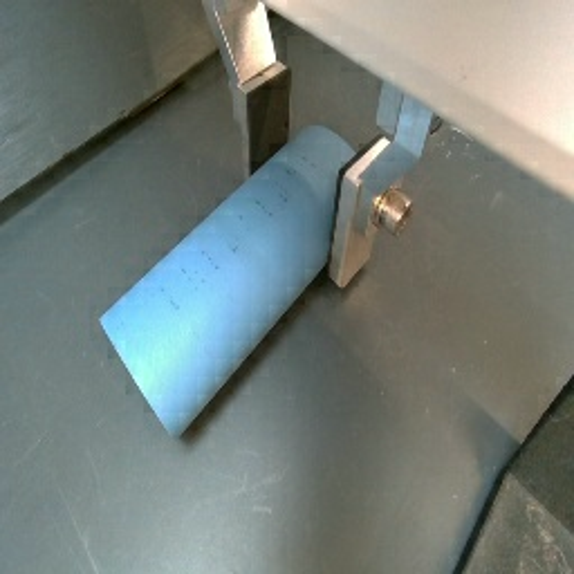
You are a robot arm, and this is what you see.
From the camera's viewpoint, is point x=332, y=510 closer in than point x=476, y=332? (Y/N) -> Y
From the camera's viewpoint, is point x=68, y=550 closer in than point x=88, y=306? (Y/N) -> Y
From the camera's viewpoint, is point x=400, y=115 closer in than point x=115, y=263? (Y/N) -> Y
